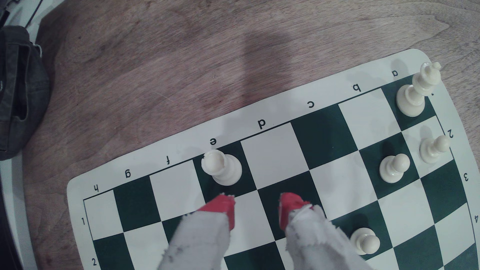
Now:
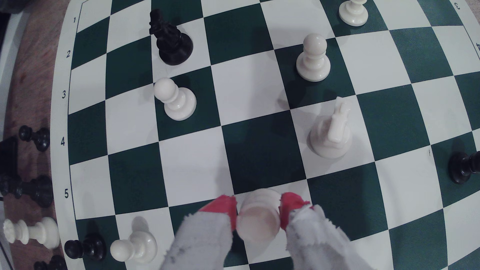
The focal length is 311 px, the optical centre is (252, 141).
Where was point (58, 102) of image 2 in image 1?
out of view
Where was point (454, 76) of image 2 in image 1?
[443, 265]
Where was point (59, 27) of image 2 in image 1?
[68, 220]
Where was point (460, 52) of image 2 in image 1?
[455, 238]
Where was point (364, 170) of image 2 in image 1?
out of view
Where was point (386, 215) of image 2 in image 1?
out of view
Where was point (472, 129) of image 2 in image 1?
out of view
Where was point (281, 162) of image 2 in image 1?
out of view
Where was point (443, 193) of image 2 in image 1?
out of view
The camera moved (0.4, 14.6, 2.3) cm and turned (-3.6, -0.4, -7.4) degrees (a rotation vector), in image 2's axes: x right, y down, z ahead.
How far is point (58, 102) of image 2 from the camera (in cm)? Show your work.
Match in image 1: out of view, so can't triangulate
Depth by eye ~ 19.3 cm
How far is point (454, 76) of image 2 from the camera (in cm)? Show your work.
Match in image 1: (443, 265)
Lens distortion: too large to triangulate
Depth by eye ~ 15.3 cm
